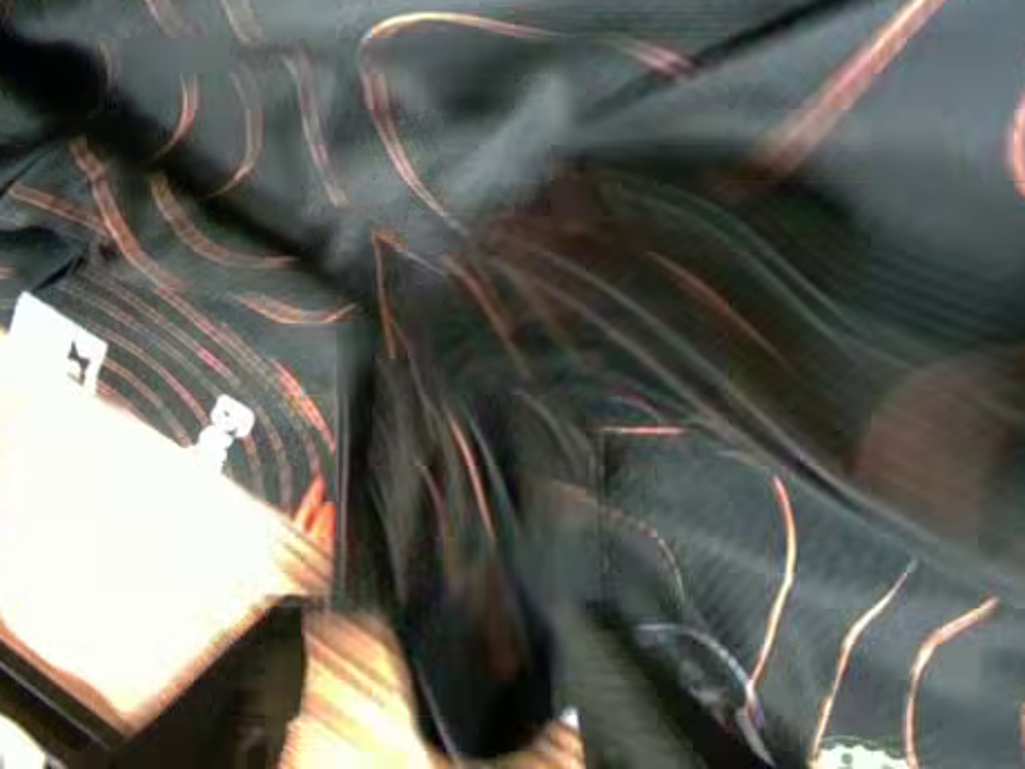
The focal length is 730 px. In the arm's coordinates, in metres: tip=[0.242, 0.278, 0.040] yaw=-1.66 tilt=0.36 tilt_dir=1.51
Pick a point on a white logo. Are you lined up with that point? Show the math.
White logo: at (232, 420)
Going straight down, the gripper lands at: (523, 457)
Offset right in the image ~ -0.072 m
Offset up in the image ~ -0.011 m (measured in the arm's xy plane; from this camera angle, the point appears above the landing spot)
Image right, in the arm's axes = (cos(yaw), sin(yaw)) = (cos(-1.66), sin(-1.66)) = (-0.089, -0.996)
Image up, in the arm's axes = (-sin(yaw), cos(yaw)) = (0.996, -0.089)
Move = offset right * image right + offset up * image up = -0.072 * (-0.089, -0.996) + (-0.011) * (0.996, -0.089) = (-0.005, 0.073) m
Goal = tip + move = (0.242, 0.278) + (-0.005, 0.073) = (0.237, 0.351) m
Length of the move = sqrt((-0.005)**2 + 0.073**2) = 0.073 m
Lined up (within 0.02 m)? 0.073 >= 0.02, so no
